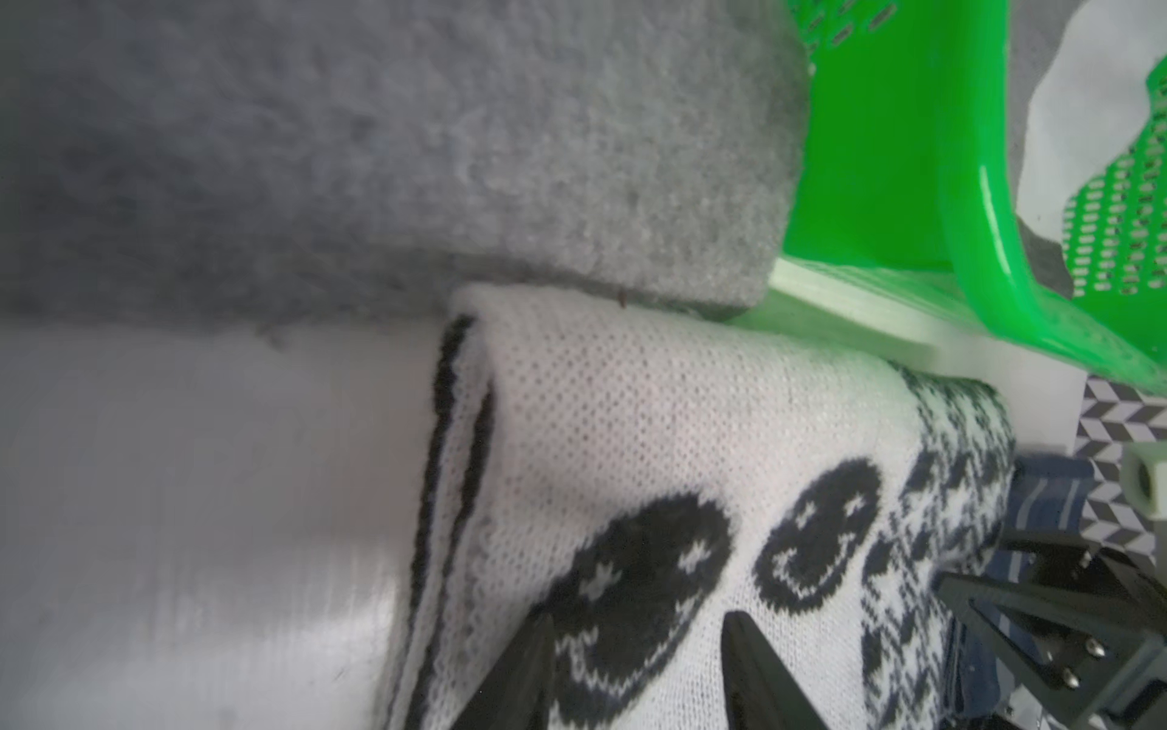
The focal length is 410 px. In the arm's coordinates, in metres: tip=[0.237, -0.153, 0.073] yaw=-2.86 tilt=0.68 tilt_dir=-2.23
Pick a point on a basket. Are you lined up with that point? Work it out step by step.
Basket: at (938, 72)
Going straight down, the gripper lands at: (591, 597)
Error right in the image: about 0.056 m
Error up in the image: about 0.108 m
Image right, in the arm's axes = (cos(yaw), sin(yaw)) = (cos(-2.86), sin(-2.86)) = (-0.961, -0.278)
Image up, in the arm's axes = (-sin(yaw), cos(yaw)) = (0.278, -0.961)
Move = error right * image right + error up * image up = 0.056 * (-0.961, -0.278) + 0.108 * (0.278, -0.961) = (-0.024, -0.119) m
Target = tip + move = (0.237, -0.153) + (-0.024, -0.119) = (0.213, -0.272) m
Distance to move = sqrt((-0.024)^2 + (-0.119)^2) = 0.121 m
Lined up (within 0.02 m)? 0.121 >= 0.02, so no
